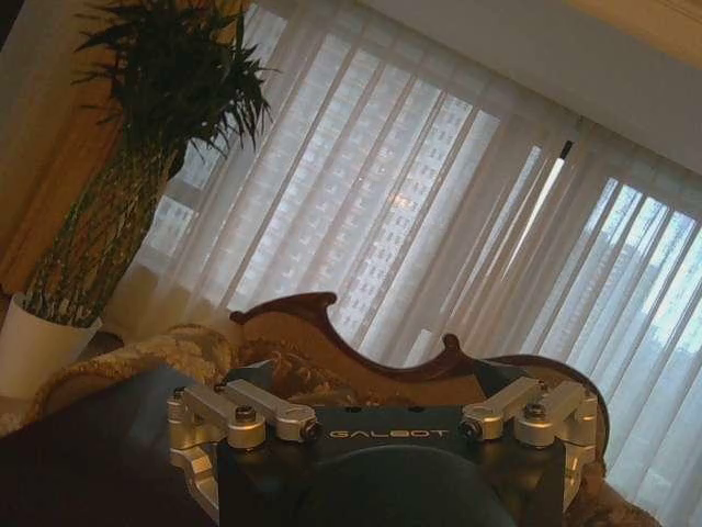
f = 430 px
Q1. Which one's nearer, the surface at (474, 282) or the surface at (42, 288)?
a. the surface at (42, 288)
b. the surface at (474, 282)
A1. a

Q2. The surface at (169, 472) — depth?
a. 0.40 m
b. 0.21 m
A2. a

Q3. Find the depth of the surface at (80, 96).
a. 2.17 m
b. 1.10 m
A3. a

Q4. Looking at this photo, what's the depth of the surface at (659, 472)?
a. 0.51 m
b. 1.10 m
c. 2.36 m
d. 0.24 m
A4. c

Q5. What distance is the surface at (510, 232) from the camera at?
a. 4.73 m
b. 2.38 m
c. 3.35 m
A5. b

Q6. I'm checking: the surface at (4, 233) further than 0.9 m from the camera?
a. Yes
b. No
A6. a

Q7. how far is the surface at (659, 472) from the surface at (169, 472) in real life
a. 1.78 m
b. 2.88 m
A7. b

